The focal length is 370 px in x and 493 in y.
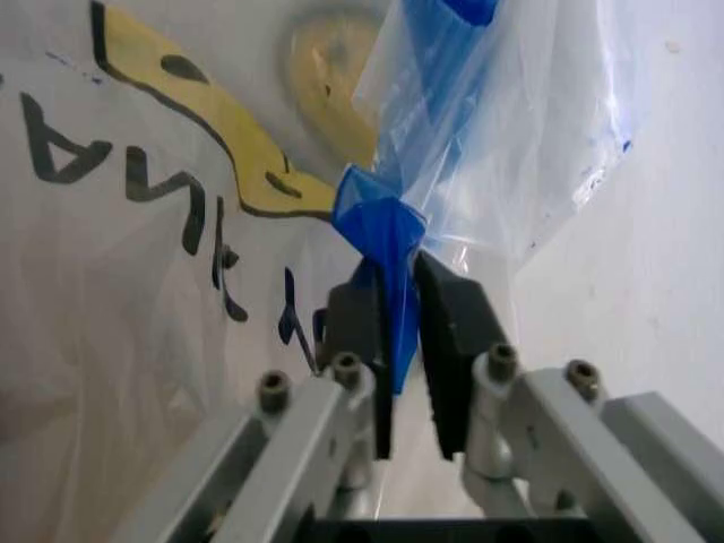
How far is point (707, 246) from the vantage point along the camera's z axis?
216 millimetres

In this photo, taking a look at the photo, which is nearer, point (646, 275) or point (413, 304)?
point (413, 304)

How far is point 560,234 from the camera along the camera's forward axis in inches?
9.81

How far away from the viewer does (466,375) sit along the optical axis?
0.268 ft

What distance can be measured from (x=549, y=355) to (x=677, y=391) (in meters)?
0.077

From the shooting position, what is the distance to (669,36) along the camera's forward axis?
0.664ft

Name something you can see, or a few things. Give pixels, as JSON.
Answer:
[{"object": "bag", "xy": [148, 226]}]

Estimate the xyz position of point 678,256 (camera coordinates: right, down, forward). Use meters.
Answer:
(0.198, -0.008, 0.223)

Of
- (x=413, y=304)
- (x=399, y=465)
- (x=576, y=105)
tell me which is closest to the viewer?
(x=413, y=304)

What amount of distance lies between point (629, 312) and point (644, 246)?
3.5 centimetres

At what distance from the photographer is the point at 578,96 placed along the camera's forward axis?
22.1 centimetres

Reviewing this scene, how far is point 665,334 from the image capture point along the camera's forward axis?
0.235 m

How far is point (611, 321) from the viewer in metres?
0.248

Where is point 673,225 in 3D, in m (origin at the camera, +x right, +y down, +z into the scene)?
(0.193, -0.022, 0.221)

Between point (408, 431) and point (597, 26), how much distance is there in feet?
0.898

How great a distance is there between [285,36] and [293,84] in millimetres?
25

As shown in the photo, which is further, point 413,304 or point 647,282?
point 647,282

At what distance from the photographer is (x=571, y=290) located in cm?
25.5
